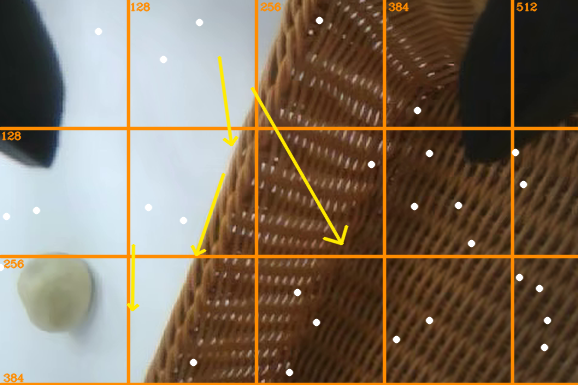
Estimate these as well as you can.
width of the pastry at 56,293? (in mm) 55 mm
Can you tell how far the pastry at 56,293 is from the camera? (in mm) 458 mm
